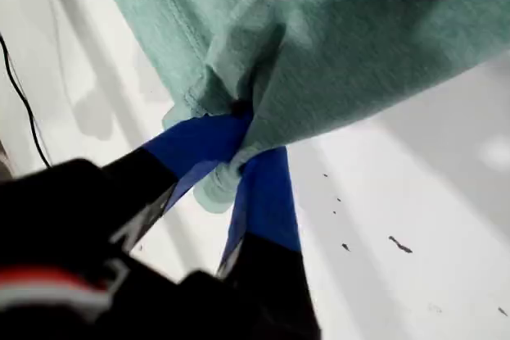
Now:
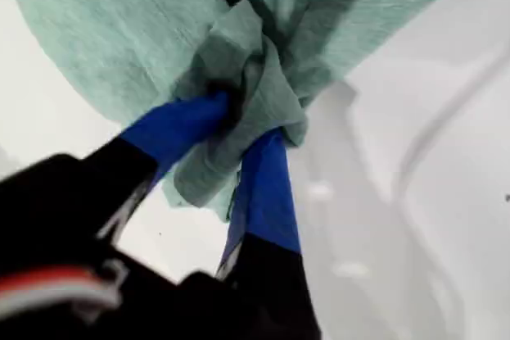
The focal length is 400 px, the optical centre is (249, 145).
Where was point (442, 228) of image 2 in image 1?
out of view
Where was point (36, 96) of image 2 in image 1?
out of view
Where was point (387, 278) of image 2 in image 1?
out of view
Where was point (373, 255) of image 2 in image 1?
out of view
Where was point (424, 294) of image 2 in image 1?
out of view
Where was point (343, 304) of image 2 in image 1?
out of view
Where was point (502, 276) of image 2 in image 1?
out of view
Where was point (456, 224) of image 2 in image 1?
out of view
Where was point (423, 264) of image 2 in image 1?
out of view
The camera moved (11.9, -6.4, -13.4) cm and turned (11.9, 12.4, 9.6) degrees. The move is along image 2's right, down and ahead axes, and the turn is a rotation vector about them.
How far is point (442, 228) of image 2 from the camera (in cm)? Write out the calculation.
In image 1: out of view, so can't triangulate
Depth by eye ≈ 17.4 cm
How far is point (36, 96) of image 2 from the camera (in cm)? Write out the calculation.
In image 1: out of view, so can't triangulate
Depth by eye ≈ 26.5 cm
